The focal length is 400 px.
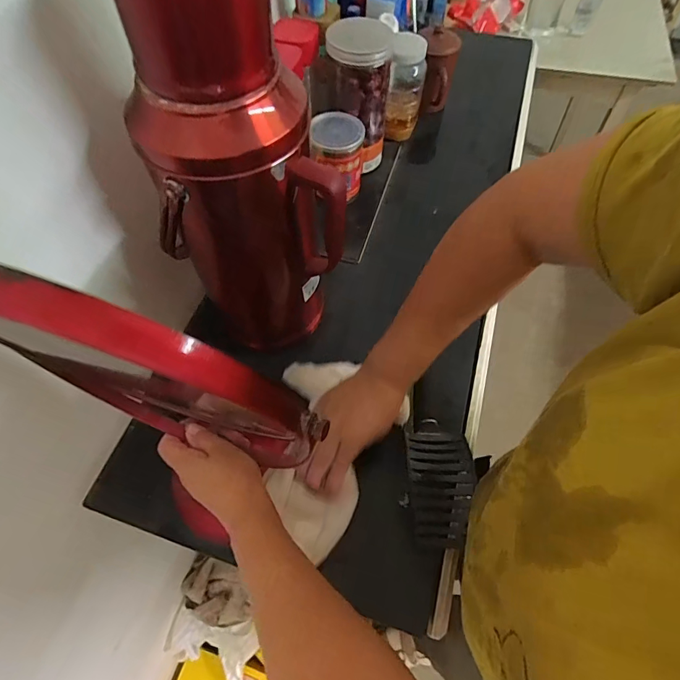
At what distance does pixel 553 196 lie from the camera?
0.985ft

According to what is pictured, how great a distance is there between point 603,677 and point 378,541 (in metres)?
0.32

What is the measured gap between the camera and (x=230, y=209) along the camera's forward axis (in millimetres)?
385

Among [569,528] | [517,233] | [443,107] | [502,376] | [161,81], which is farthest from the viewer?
[502,376]

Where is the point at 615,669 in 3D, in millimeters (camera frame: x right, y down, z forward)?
(116, 139, 171)

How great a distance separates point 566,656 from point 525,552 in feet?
0.22

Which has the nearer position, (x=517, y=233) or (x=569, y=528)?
(x=569, y=528)

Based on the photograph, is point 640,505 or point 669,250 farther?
point 669,250

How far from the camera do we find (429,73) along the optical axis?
733mm

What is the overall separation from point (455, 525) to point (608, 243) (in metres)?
0.30

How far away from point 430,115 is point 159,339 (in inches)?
32.28

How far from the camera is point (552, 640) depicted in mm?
209

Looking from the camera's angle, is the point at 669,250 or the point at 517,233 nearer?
the point at 669,250

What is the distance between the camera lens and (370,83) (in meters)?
0.61

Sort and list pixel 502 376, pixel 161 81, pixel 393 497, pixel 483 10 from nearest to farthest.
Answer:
pixel 161 81 → pixel 393 497 → pixel 483 10 → pixel 502 376

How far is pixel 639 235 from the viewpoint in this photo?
249 mm

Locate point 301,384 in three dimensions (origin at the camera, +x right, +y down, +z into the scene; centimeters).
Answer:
(-5.0, 5.8, 52.2)

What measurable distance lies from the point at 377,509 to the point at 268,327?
0.27 metres

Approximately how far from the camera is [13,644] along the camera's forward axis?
761 millimetres

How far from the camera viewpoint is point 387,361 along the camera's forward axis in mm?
429

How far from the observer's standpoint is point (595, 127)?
128.2 cm

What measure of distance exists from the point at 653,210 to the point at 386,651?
318mm

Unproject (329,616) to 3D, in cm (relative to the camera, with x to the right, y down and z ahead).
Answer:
(-0.7, 18.1, 26.5)
